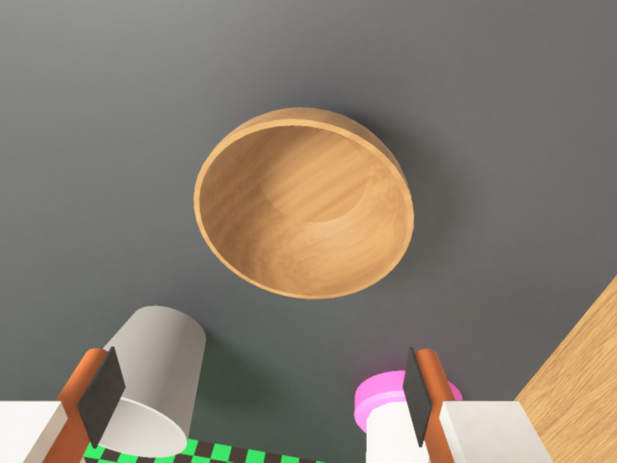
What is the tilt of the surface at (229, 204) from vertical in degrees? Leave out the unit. 27
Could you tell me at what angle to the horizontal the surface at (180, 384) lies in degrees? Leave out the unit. 81
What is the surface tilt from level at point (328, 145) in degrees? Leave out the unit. 0
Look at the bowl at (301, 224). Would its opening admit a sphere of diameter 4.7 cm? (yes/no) Yes
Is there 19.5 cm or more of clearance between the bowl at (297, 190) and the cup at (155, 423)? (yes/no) No
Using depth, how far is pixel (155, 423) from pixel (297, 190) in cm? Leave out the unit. 21.9
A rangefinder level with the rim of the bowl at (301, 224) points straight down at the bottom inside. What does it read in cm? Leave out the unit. 4.0
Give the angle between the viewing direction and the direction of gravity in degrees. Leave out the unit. 39
